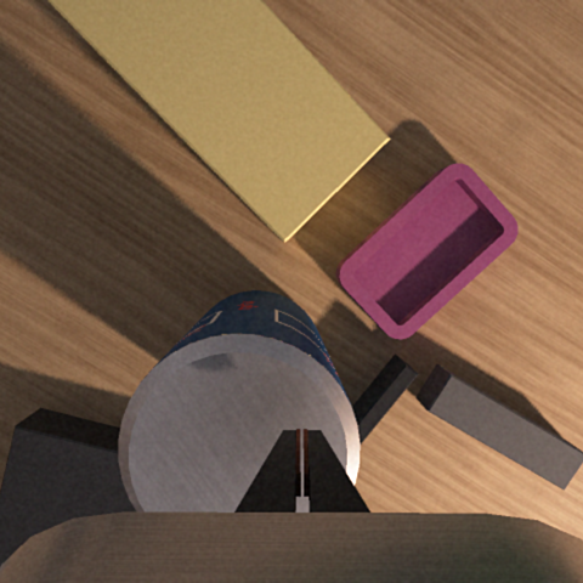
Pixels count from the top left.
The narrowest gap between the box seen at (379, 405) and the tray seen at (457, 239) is 0.4 inches.
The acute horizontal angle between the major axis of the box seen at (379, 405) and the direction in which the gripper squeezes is 51°.
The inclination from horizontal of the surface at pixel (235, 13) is 0°.
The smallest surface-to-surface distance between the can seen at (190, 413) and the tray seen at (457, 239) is 0.9 inches.
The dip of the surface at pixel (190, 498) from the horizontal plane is 0°.
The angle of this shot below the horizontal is 84°.
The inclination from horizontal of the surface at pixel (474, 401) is 0°.
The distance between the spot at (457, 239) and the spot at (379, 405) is 3.5 inches.
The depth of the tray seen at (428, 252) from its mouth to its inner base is 0.3 inches.
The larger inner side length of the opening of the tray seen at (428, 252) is 2.7 inches.
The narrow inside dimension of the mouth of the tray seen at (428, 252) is 1.4 inches.
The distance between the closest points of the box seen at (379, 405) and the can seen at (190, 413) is 0.9 inches.
